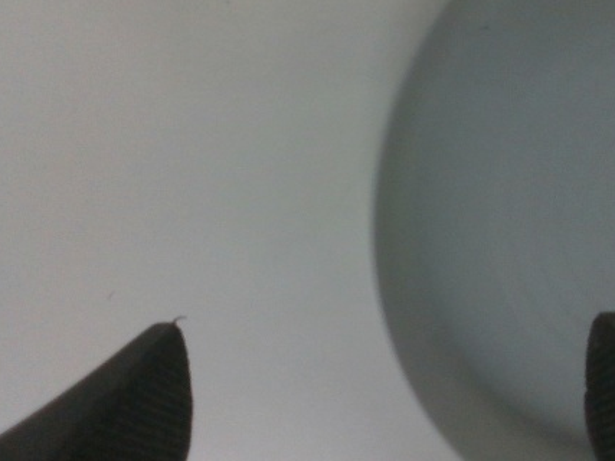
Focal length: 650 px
The grey bowl at pixel (595, 172) lies roughly 8.9 cm from the fingertips.
